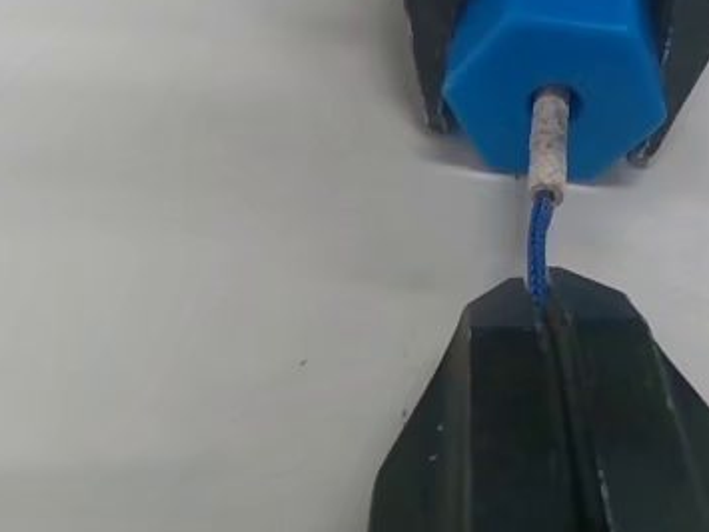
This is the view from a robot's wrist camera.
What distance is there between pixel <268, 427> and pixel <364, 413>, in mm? 12
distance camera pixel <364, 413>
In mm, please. 103
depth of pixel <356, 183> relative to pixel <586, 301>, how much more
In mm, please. 47
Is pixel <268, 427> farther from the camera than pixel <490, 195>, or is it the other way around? pixel <490, 195>
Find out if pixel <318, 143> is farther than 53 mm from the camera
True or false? true
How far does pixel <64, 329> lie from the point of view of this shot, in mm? 112
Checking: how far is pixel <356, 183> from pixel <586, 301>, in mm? 55
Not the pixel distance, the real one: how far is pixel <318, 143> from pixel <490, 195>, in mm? 30
